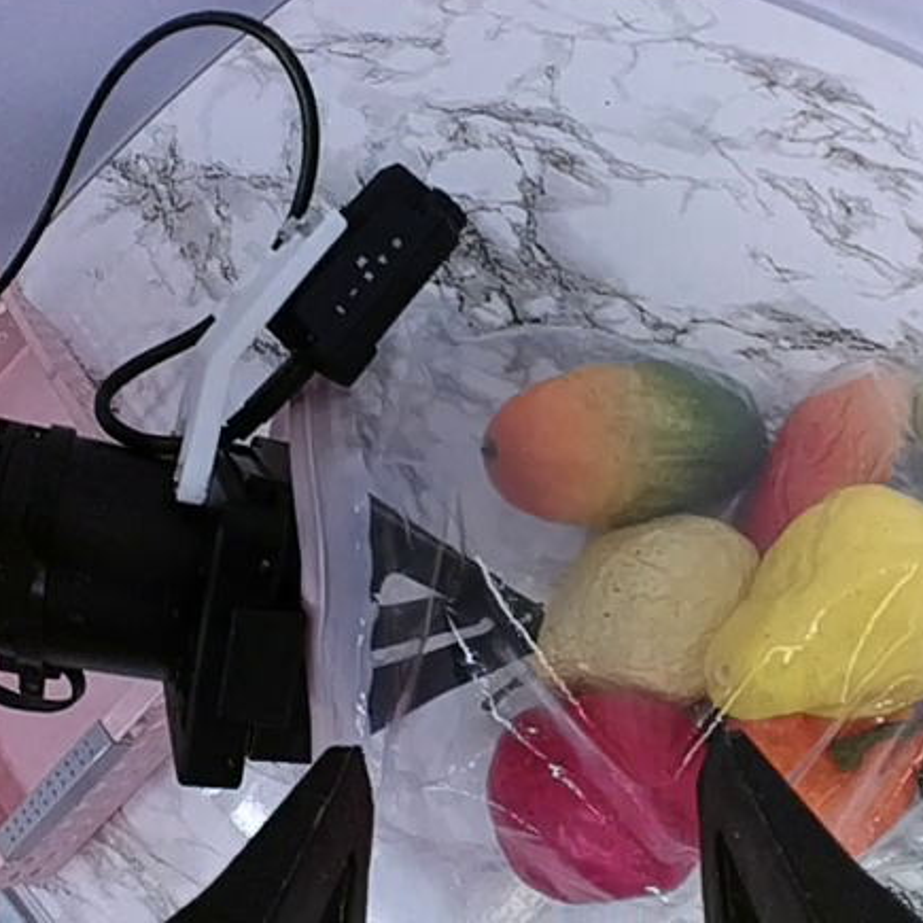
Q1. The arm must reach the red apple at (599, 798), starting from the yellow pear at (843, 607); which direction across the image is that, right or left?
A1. left

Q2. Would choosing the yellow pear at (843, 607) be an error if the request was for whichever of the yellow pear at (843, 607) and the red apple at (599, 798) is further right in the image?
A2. no

